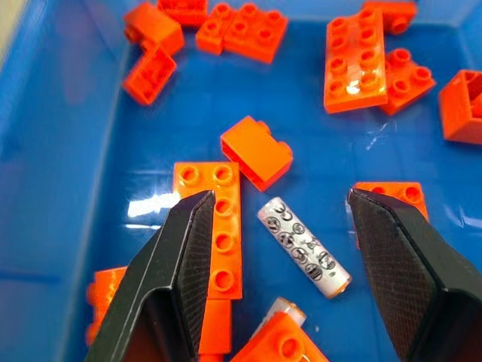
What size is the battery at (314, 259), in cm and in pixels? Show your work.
Physical size ~ 4.9 cm
Endpoints: (266, 203), (342, 292)
Size in pixels = sqrt((342 - 266)**2 + (292 - 203)**2) = 117 px
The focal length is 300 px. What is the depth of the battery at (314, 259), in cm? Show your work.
Depth = focal length * physical size / size in pixels = 300 * 4.9 / 117 = 12.6 cm
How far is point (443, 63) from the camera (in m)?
0.183
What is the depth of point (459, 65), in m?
0.182
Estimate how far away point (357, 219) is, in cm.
10.1
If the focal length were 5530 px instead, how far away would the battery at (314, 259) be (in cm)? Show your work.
Depth = focal length * physical size / size in pixels = 5530 * 4.9 / 117 = 231.6 cm
